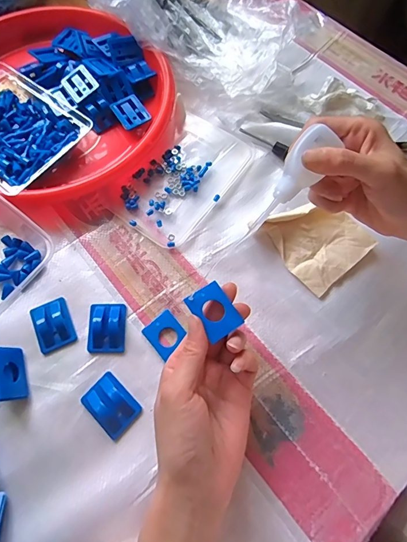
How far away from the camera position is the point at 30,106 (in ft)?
1.39

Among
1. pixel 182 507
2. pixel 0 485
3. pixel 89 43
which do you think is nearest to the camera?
pixel 182 507

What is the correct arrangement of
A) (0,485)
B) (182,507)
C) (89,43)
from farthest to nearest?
(89,43) > (0,485) > (182,507)

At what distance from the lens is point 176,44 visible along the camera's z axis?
44.9 centimetres

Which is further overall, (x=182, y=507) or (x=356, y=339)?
(x=356, y=339)

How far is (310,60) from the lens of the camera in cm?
50.0

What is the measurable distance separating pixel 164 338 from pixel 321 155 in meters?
0.21

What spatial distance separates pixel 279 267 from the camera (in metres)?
0.40

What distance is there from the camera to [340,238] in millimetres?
405

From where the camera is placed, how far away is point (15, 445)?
32.8cm

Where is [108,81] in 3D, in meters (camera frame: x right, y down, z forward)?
(-0.116, -0.232, 0.430)

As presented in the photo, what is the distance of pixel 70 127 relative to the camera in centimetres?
40.7

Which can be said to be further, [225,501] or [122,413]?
[122,413]

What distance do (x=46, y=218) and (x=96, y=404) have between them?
0.20 metres

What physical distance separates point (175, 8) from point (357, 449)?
0.53 metres

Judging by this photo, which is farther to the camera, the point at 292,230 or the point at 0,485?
the point at 292,230

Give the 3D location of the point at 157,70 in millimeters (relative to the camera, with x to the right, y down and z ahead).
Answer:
(-57, -253, 446)

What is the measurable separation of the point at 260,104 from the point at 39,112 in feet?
0.89

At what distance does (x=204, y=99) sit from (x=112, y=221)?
0.20 metres

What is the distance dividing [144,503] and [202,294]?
0.17m

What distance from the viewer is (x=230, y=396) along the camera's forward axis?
32.2 centimetres

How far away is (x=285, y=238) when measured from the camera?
15.76 inches

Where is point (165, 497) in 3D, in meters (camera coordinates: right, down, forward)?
(-0.027, 0.147, 0.276)
